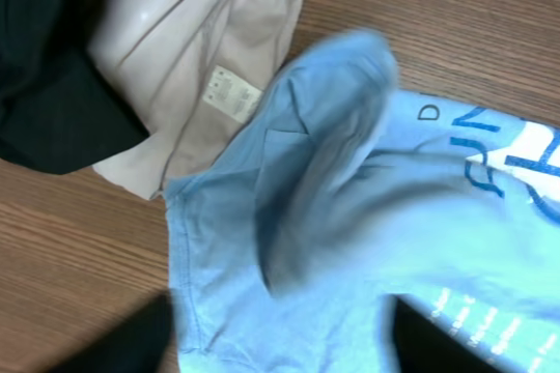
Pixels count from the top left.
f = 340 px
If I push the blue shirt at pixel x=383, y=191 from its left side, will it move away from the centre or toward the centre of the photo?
Away from the centre.

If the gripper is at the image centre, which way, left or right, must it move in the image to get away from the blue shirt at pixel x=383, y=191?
Left.

